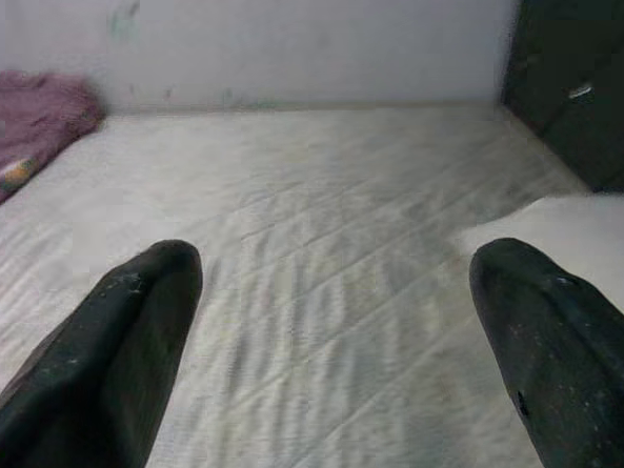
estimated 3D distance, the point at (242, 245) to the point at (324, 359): 0.284 meters
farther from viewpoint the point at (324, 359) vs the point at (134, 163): the point at (134, 163)
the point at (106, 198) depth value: 0.916 meters
